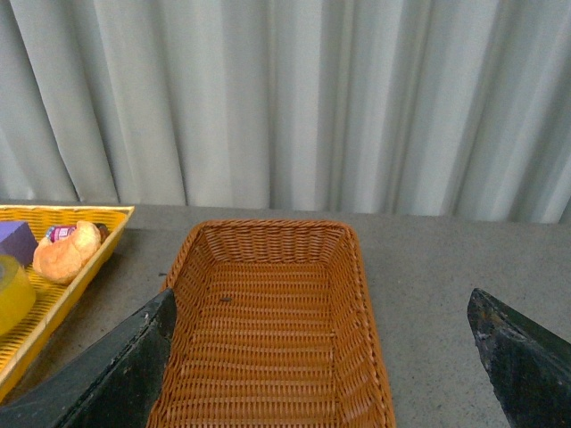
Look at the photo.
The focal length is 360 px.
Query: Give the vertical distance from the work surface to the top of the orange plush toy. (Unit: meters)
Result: 0.075 m
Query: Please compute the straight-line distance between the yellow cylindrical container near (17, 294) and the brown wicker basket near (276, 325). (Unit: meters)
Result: 0.333 m
